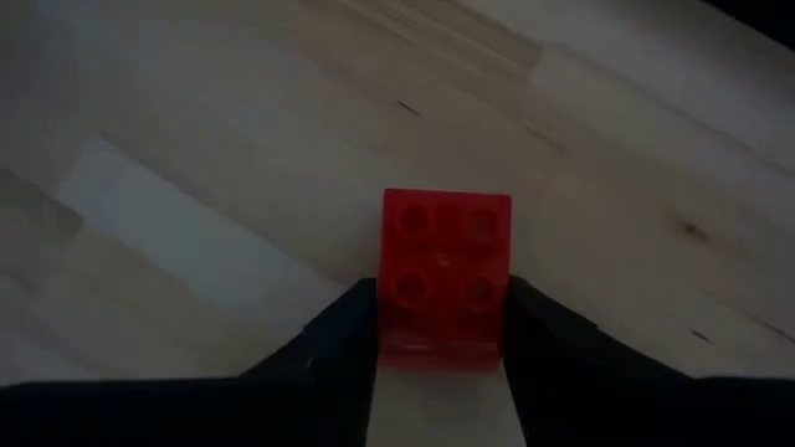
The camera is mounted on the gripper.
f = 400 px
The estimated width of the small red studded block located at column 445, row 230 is 2.9 cm.
